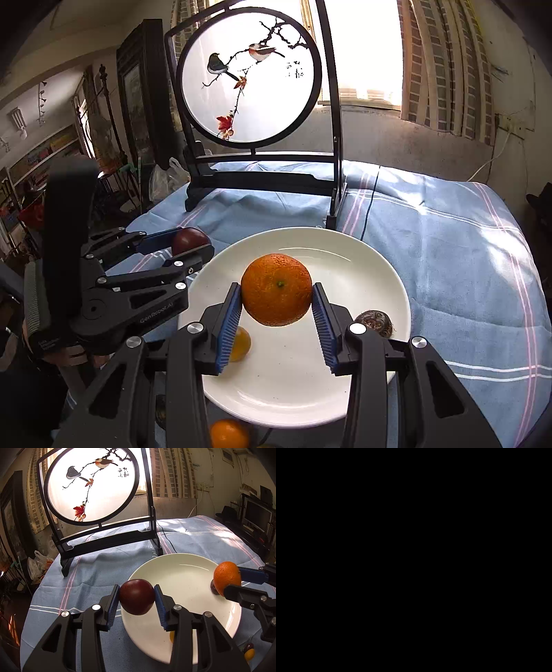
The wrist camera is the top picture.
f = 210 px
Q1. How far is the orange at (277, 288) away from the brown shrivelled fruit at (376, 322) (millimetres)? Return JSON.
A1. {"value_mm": 135}

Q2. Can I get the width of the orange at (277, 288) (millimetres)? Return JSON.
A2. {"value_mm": 39}

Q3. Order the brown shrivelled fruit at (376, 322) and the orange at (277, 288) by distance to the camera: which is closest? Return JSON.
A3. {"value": "orange"}

